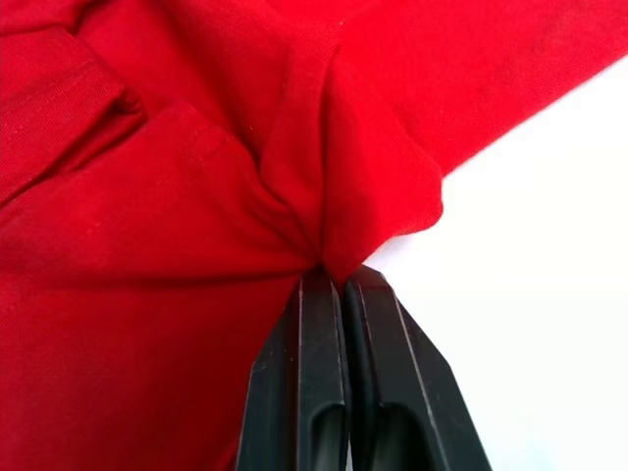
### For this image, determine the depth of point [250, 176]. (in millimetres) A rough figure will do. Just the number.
93

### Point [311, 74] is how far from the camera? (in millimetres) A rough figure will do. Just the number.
83

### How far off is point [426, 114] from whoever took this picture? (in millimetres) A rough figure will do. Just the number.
97

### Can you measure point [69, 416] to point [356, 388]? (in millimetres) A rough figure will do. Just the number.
70

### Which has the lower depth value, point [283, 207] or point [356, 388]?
point [356, 388]

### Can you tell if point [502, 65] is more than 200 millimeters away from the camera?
no

